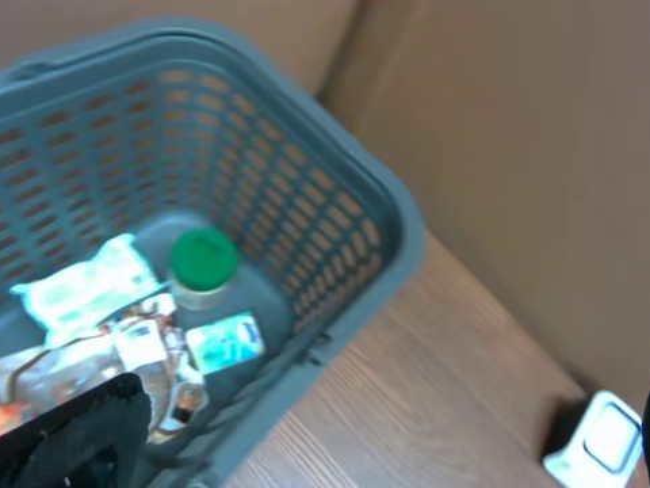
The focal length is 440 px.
<question>Which one's nearer, point column 299, row 33 or point column 160, row 347? Answer in a sentence.</question>
<answer>In the comparison between point column 299, row 33 and point column 160, row 347, the closer to the camera is point column 160, row 347.</answer>
<question>How far off is point column 11, row 392 from whoever took this picture (cm)? Answer in a sentence.</question>
<answer>Relative to the camera, point column 11, row 392 sits at a depth of 42.3 cm.</answer>
<question>I'd like the distance from the camera to point column 137, row 369. Give it in cm. Tell me briefly.</question>
<answer>Point column 137, row 369 is at a depth of 45.9 cm.</answer>
